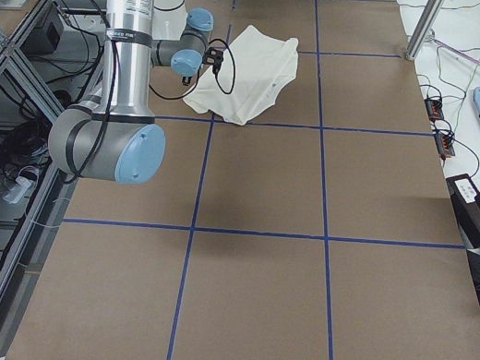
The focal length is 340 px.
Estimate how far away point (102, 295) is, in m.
0.915
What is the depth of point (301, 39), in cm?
150.4
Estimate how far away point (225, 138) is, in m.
1.206
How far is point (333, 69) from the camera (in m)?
1.402
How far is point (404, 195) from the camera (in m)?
1.085
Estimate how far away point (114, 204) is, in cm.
106.2
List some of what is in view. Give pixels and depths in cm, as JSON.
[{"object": "white hook reacher stick", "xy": [432, 36], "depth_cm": 165.4}, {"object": "aluminium side frame", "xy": [42, 234], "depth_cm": 185.5}]
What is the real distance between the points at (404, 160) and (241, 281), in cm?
66.6
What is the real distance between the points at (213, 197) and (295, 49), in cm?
73.5
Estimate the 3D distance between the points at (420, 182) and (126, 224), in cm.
93.8
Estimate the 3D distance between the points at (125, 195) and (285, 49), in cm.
85.1
